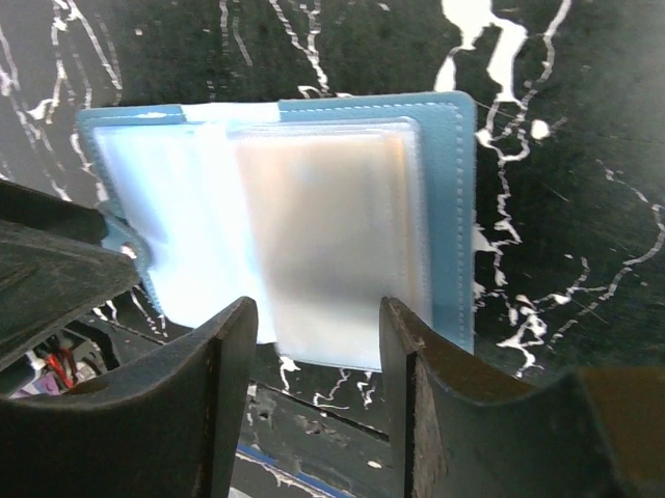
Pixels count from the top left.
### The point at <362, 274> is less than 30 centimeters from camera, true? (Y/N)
Y

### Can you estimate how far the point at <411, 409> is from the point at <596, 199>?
Taking depth into account, the point at <596, 199> and the point at <411, 409> are 7.6 centimeters apart.

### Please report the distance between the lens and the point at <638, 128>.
The distance from the camera to the point at <638, 128> is 10.4 centimeters.

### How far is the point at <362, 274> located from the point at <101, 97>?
A straight line from the point at <362, 274> to the point at <101, 97> would be 12.8 centimeters long.

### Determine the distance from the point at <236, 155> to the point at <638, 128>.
Taking depth into account, the point at <236, 155> and the point at <638, 128> are 11.4 centimeters apart.

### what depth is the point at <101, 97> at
From the lens, the point at <101, 97> is about 18.2 centimeters away.

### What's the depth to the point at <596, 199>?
The distance between the lens and the point at <596, 199> is 11.5 centimeters.

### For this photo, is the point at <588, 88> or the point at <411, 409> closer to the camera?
Out of the point at <588, 88> and the point at <411, 409>, closest to the camera is the point at <411, 409>.

